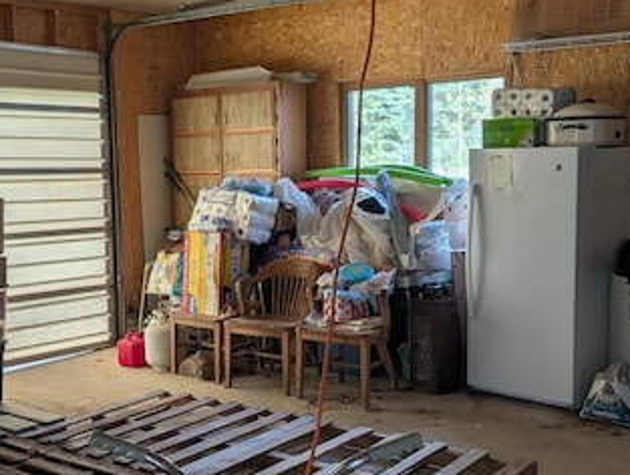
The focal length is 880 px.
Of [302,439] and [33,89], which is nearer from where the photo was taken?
[302,439]

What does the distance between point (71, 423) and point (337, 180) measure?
3000 millimetres

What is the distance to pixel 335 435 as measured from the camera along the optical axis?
4798 millimetres

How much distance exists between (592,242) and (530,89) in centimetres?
109

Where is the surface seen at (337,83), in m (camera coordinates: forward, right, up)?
(7.43, 0.17, 1.27)

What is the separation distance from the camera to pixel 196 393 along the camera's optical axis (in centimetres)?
602

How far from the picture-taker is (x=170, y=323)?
665 centimetres

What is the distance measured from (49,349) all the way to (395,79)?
11.7 feet

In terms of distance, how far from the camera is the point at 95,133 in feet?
24.6

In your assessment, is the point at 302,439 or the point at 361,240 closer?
the point at 302,439

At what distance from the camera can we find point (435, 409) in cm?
563

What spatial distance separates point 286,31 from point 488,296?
3183mm

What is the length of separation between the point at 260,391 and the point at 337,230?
1.31 meters

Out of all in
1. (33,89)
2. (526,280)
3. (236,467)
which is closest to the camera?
(236,467)

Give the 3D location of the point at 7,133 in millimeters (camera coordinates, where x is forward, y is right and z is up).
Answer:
(6797, -2417, 814)

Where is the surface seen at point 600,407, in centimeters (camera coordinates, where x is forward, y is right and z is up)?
(532, 167, -100)

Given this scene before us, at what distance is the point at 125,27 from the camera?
741 centimetres

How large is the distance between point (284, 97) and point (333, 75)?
0.47 metres

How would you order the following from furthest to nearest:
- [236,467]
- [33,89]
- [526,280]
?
1. [33,89]
2. [526,280]
3. [236,467]

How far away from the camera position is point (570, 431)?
517cm

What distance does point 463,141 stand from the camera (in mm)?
6932

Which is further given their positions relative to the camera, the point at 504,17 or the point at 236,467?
the point at 504,17

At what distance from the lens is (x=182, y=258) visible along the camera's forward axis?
680cm
